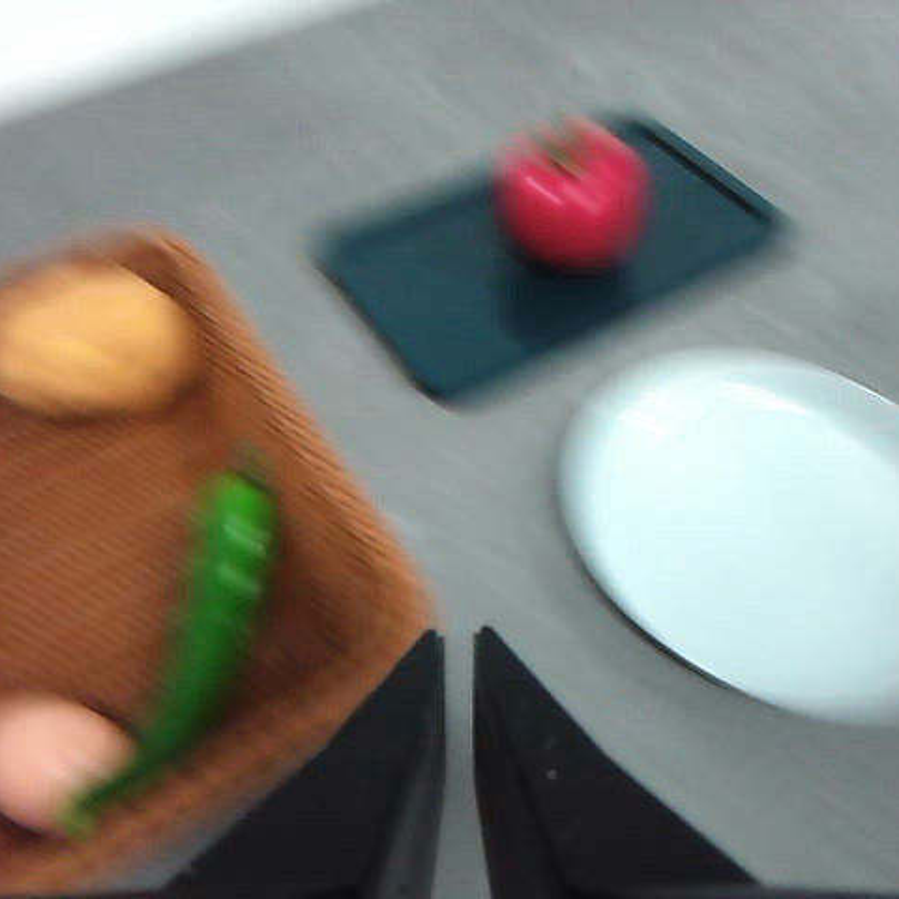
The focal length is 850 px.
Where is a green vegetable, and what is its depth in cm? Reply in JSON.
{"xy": [216, 604], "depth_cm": 34.4}
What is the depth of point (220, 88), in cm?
66.0
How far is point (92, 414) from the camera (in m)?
0.443
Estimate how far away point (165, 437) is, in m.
0.436
